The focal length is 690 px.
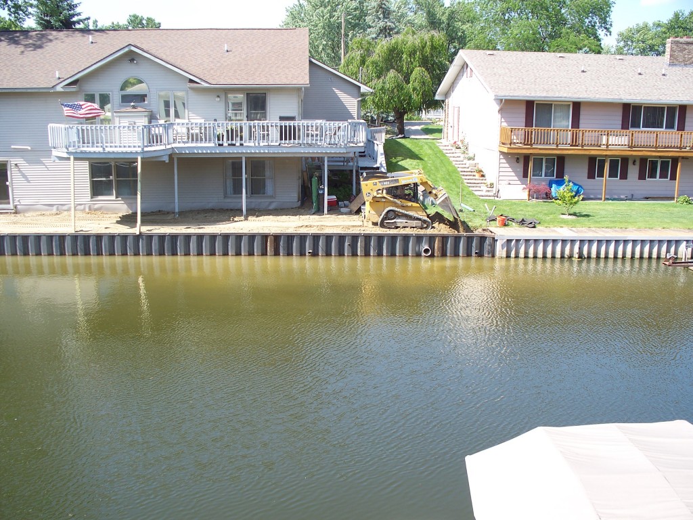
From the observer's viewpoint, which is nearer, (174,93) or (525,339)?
(525,339)

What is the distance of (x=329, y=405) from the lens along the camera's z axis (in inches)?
512

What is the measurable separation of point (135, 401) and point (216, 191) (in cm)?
1726

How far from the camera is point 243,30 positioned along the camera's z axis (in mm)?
31953

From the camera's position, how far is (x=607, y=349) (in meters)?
16.2

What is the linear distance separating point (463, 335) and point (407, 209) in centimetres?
1006

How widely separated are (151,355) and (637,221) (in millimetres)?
20408

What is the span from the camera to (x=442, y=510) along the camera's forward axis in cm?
995

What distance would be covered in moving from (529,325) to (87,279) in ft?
44.8

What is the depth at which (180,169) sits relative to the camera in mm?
29125

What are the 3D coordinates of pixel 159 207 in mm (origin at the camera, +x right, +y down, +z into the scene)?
(-7933, -2223, 29375)

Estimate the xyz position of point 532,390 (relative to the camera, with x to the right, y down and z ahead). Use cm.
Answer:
(371, 260, 1385)

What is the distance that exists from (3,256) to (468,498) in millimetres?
20798

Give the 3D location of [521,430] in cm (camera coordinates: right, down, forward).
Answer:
(307, 298, 1215)

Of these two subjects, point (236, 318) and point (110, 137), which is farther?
point (110, 137)

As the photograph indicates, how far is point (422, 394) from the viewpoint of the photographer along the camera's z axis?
13516mm

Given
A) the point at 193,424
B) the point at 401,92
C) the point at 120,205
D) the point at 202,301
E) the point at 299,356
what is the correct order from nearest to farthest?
the point at 193,424
the point at 299,356
the point at 202,301
the point at 120,205
the point at 401,92

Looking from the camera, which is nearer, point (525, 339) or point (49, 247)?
point (525, 339)

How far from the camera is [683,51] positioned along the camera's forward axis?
35312 millimetres

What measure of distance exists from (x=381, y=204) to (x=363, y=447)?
51.0 feet

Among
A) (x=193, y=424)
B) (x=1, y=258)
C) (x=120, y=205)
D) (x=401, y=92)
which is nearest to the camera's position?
(x=193, y=424)

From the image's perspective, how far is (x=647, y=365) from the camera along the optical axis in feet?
50.1

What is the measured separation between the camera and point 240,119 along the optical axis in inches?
1134
